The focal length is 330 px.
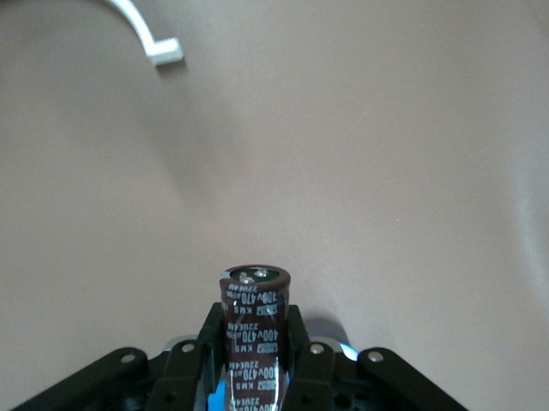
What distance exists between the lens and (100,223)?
0.969 feet

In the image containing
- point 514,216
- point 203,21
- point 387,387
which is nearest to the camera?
point 387,387

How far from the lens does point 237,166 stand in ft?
0.981

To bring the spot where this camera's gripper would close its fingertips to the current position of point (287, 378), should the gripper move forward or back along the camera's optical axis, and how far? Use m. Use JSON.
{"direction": "back", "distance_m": 0.025}

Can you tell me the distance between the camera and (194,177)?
29.7 centimetres

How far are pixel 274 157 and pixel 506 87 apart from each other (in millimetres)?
229

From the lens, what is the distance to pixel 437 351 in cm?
35.8

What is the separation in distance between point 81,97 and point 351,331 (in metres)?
0.333

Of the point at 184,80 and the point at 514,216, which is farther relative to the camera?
the point at 514,216

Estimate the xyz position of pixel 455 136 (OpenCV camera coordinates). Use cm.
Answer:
(17.0, -6.9, 31.4)

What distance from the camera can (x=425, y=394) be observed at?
9.4 centimetres

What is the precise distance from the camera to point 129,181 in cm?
29.1

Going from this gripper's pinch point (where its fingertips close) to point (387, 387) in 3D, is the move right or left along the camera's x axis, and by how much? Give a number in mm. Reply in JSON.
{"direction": "right", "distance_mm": 43}

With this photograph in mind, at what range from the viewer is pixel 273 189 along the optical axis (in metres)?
0.306

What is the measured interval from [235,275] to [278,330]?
0.029 meters

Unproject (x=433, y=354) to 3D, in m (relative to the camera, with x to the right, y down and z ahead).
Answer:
(0.170, 0.158, 0.358)

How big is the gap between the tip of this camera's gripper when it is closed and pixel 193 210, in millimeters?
164

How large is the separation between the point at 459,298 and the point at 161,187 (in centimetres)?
32.0

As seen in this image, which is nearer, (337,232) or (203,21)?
(203,21)

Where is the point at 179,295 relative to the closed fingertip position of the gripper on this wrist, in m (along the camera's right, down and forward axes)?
(-0.083, 0.020, 0.151)

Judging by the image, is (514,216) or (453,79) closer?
(453,79)

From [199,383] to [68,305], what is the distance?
0.276 metres

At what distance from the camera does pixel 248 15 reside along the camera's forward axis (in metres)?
0.277

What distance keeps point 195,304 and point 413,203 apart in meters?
0.233

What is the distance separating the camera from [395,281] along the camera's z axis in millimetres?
336

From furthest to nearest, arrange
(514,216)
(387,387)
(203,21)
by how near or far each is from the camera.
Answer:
(514,216) > (203,21) > (387,387)

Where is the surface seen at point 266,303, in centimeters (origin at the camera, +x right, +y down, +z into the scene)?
(-0.4, 3.6, 12.8)
